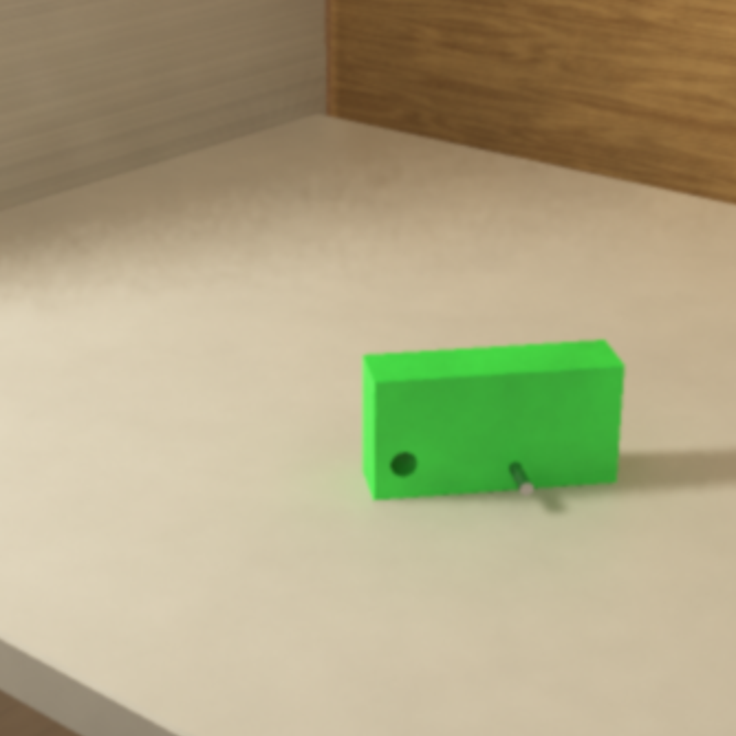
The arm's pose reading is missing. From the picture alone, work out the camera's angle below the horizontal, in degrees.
Approximately 23 deg.
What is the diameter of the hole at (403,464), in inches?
Approximately 0.5 inches.
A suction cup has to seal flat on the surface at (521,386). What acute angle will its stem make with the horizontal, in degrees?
Approximately 0 deg.
